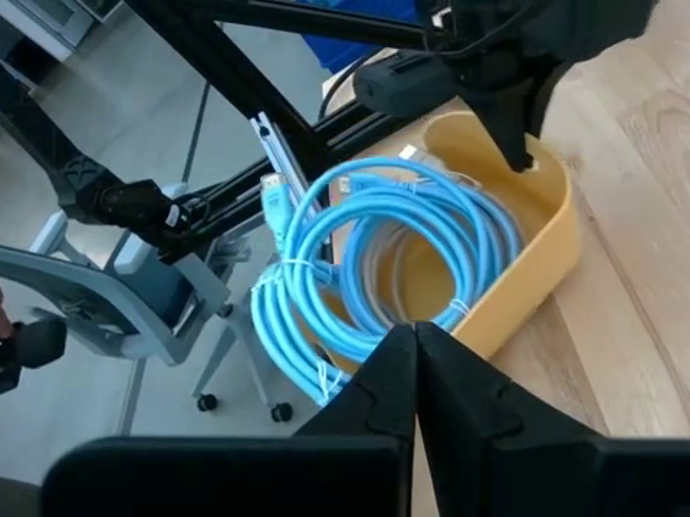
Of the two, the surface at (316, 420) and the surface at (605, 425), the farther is the surface at (605, 425).
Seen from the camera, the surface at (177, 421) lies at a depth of 174.3 cm.
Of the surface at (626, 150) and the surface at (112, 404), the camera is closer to the surface at (626, 150).
